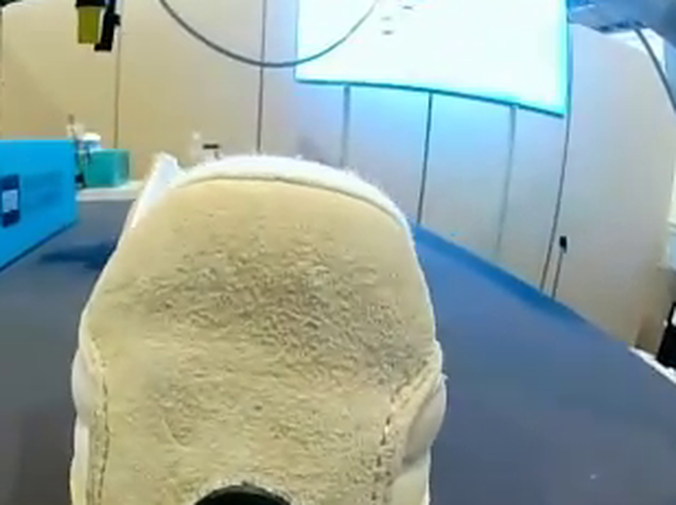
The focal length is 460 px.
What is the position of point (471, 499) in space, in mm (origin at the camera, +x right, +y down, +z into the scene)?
(61, 99, 170)

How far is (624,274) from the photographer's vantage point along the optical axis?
2.321 m

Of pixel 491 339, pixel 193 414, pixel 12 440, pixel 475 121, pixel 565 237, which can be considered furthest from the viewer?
pixel 565 237

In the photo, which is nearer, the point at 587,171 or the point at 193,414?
the point at 193,414

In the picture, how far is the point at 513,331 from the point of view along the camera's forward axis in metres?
0.395

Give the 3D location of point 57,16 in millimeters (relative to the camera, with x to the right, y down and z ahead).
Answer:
(-1481, -1492, 2097)

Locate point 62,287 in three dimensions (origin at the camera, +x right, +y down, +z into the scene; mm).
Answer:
(-241, 23, 356)

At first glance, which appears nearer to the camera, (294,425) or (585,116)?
(294,425)

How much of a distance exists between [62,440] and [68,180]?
1.908 ft

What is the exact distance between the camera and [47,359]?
0.750 feet

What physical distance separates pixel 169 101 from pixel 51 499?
238.5 centimetres

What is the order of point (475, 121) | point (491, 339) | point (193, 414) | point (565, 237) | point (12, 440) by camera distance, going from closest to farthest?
1. point (193, 414)
2. point (12, 440)
3. point (491, 339)
4. point (475, 121)
5. point (565, 237)

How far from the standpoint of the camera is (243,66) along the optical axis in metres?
2.164

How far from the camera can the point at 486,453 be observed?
0.674 ft

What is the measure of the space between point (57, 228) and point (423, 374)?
2.134 feet

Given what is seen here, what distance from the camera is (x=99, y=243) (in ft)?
1.730

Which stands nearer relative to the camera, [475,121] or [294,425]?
[294,425]

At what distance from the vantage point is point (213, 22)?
6.926 ft

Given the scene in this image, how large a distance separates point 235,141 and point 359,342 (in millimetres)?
2296

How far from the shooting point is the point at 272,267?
0.069 metres

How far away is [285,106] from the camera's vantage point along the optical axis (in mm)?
2198

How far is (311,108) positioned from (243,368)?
225.1cm

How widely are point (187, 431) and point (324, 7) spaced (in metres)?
1.925
